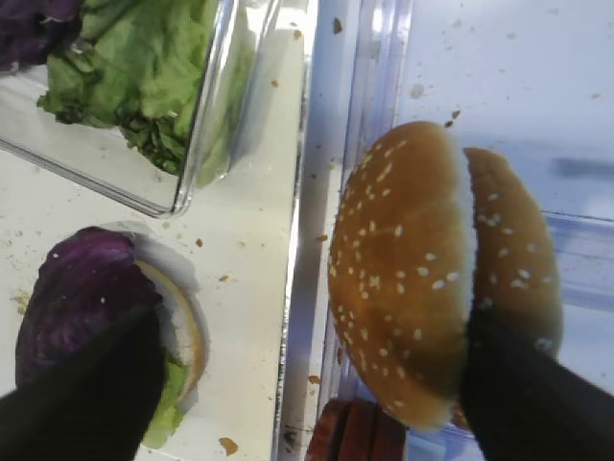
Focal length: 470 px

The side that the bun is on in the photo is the right.
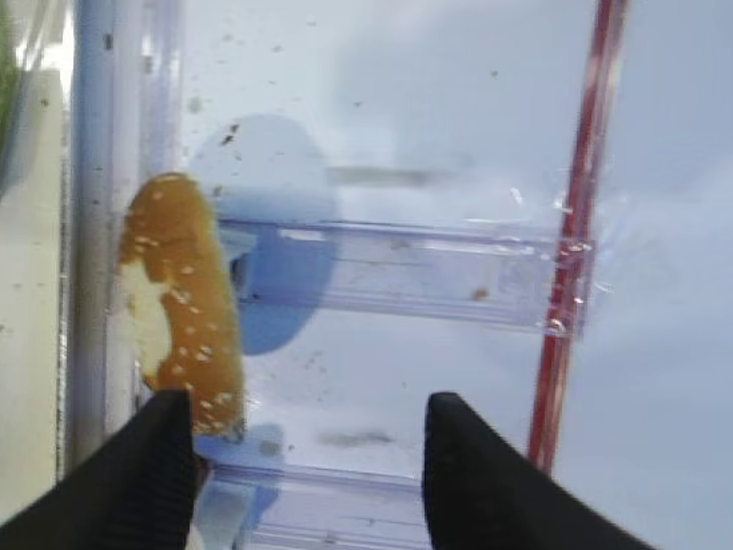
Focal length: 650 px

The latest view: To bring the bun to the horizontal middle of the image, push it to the right.
